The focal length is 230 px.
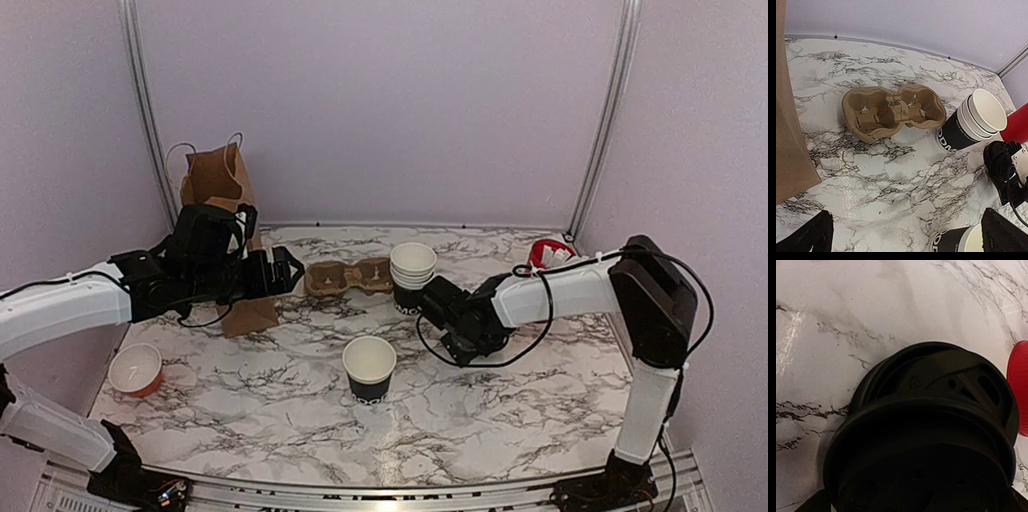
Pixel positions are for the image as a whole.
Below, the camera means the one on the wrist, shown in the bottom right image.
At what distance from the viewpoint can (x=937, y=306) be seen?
0.487 ft

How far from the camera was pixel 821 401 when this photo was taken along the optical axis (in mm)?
104

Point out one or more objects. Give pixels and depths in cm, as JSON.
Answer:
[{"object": "round black lid", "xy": [918, 457], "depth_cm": 7.2}]

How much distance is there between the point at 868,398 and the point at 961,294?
0.117 m

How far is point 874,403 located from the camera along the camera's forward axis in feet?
0.275

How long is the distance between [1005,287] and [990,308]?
50mm

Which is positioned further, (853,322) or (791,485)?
(853,322)

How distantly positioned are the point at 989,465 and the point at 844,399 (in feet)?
0.243

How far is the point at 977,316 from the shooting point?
0.174m

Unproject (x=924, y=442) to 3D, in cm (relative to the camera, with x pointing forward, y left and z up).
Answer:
(7.2, -0.7, -1.8)

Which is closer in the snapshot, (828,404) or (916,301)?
(828,404)

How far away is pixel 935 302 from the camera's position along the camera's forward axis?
148mm

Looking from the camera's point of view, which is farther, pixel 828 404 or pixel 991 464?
pixel 828 404

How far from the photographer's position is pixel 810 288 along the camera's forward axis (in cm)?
10.2

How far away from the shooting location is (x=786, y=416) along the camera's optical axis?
0.095 m

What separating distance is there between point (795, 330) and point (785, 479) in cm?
7.1

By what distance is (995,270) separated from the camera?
0.198m

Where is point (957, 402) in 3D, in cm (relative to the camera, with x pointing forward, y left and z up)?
(8.1, -2.0, -0.6)
